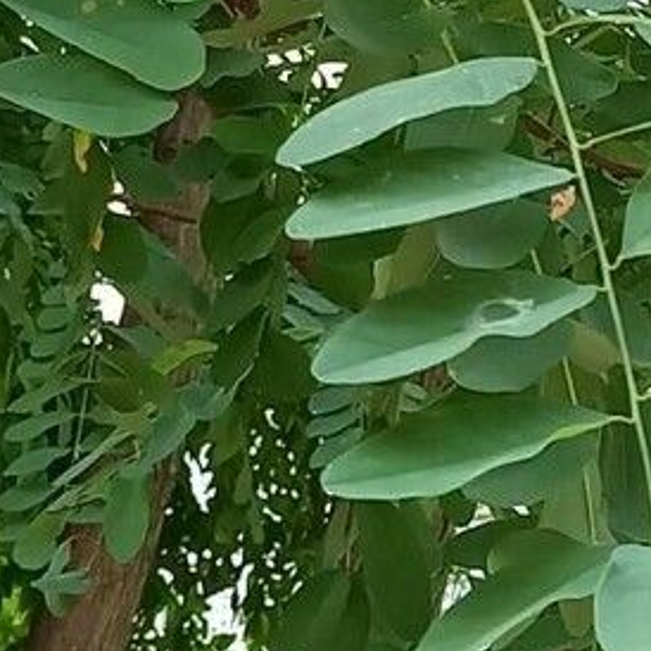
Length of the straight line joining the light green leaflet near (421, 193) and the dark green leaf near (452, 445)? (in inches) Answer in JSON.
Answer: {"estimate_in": 1.5}
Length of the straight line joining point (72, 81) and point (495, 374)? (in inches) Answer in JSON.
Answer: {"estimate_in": 3.8}
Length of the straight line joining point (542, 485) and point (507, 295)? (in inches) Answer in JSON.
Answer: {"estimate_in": 1.1}
